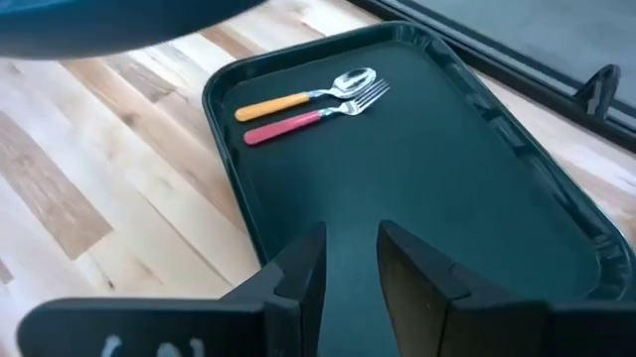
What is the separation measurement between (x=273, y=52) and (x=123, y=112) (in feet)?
0.710

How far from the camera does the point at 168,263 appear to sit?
0.318 metres

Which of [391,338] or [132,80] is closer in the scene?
[391,338]

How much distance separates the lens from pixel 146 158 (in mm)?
378

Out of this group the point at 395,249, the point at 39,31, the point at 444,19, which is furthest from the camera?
the point at 444,19

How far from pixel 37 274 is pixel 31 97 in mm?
249

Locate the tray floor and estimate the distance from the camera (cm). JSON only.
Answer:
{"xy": [447, 169], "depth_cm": 40.6}

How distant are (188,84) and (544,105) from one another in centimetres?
51.1

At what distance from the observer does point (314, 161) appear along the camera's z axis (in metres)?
0.395

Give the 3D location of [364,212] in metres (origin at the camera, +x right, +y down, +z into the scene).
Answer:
(0.048, 0.037, 0.365)

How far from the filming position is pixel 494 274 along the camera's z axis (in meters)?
0.340

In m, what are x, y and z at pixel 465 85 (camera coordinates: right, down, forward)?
(0.206, -0.136, 0.460)

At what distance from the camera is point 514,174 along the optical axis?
1.337 feet

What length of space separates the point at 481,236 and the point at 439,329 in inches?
13.43

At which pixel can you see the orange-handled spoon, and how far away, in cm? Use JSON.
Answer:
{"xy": [298, 97], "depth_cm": 43.4}

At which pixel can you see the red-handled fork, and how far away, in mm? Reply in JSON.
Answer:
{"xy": [313, 117], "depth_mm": 421}

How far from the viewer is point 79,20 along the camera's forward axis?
11.8 centimetres

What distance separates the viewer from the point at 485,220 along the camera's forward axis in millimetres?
373

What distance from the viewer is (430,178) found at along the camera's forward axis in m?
0.397
